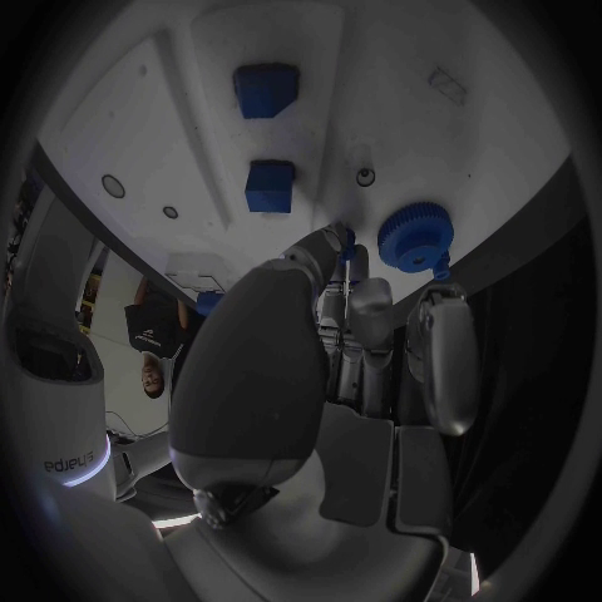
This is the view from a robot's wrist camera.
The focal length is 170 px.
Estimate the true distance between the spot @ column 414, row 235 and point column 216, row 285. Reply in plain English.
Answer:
The distance is about 20.0 cm.
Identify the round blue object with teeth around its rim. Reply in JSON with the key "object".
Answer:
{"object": "gear"}
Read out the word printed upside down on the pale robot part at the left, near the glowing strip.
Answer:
sharpa
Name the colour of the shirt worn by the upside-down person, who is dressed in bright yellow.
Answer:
The person's shirt is not bright yellow; it is black.
